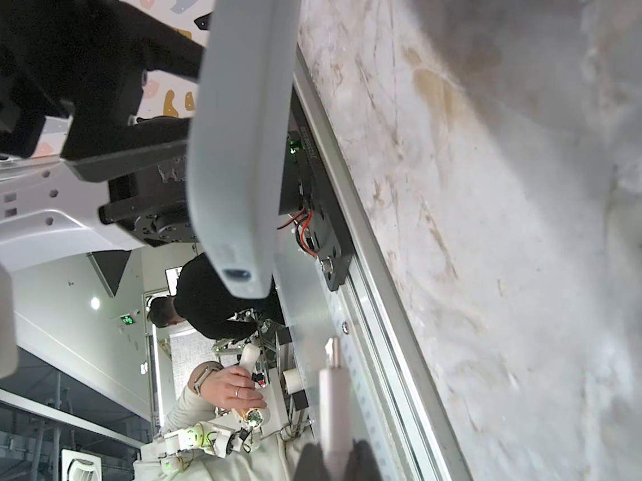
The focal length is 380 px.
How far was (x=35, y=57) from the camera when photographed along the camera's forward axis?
0.12 metres

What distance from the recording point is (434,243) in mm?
160

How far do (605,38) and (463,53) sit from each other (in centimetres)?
4.9

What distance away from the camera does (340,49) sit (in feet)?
0.73

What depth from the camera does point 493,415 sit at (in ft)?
0.46

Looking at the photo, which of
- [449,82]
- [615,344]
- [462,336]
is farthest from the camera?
[462,336]

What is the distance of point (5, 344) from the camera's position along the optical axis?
0.09m

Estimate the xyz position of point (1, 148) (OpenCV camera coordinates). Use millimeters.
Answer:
(-108, -29, 134)

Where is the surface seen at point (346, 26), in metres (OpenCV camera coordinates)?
(0.014, -0.109, 0.208)

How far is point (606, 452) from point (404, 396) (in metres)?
0.14

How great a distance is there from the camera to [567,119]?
90 mm

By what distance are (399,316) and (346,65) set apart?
0.14 m

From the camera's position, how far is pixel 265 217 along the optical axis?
6.7cm

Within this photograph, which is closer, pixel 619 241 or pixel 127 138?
pixel 619 241

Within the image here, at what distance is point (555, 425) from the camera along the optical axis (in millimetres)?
111

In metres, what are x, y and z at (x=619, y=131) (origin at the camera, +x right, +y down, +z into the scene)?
(0.064, -0.022, 0.078)

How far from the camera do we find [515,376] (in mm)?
125

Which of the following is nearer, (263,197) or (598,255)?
(263,197)

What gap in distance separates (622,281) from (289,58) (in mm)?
86

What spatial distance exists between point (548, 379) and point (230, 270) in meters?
0.10

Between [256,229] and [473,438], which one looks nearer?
[256,229]

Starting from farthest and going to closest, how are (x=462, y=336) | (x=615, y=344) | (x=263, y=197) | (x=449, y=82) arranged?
(x=462, y=336)
(x=449, y=82)
(x=615, y=344)
(x=263, y=197)

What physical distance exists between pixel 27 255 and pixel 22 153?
0.19 meters
